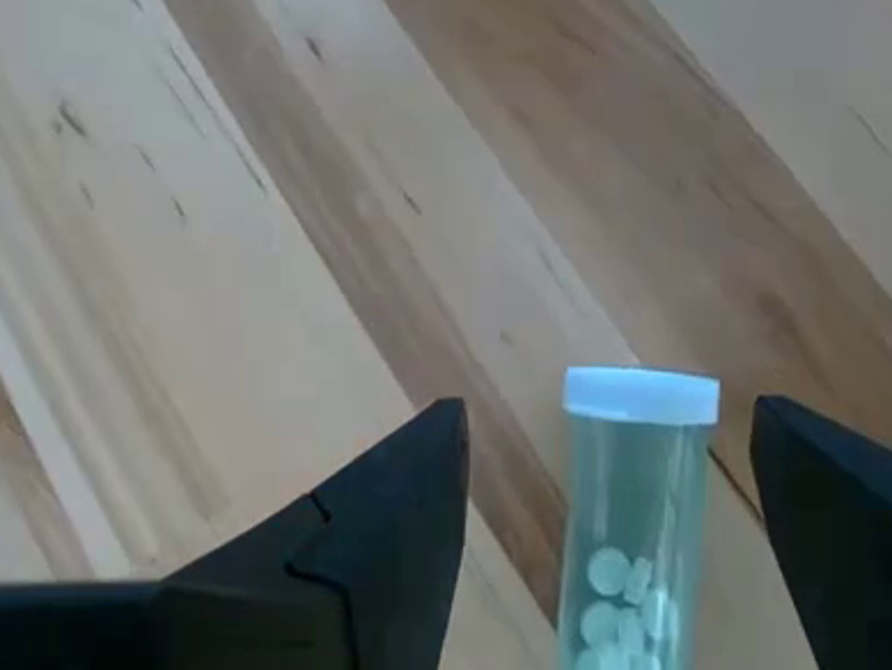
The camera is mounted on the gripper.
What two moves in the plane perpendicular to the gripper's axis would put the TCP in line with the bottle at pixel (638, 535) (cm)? 0.5 cm right; 3.3 cm down
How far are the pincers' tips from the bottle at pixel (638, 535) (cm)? about 3.7 cm
